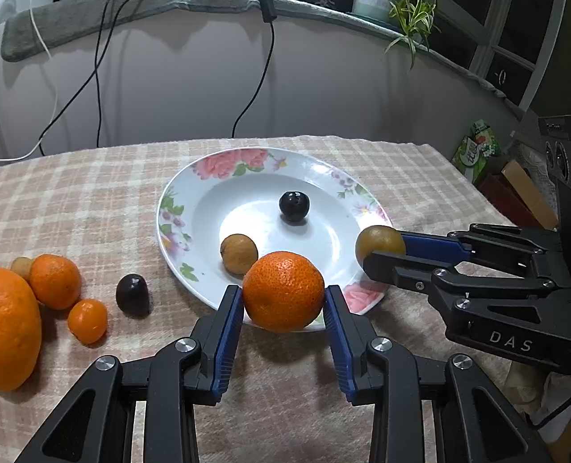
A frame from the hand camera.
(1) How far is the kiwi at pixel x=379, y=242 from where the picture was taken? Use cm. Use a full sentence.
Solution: From the lens, the kiwi at pixel x=379, y=242 is about 16.1 cm away.
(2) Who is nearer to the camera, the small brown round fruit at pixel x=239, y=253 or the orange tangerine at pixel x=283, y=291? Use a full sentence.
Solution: Of the small brown round fruit at pixel x=239, y=253 and the orange tangerine at pixel x=283, y=291, nearest the camera position is the orange tangerine.
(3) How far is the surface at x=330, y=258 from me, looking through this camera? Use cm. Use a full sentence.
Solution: From the viewpoint of this photo, the surface at x=330, y=258 is 21.3 cm away.
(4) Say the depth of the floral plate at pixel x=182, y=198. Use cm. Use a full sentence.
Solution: Along the camera's viewing axis, the floral plate at pixel x=182, y=198 is 19.4 cm out.
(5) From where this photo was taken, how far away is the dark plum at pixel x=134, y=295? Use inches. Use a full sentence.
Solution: Measured from the camera, the dark plum at pixel x=134, y=295 is 5.6 in away.
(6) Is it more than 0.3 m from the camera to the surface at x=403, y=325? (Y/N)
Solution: N.
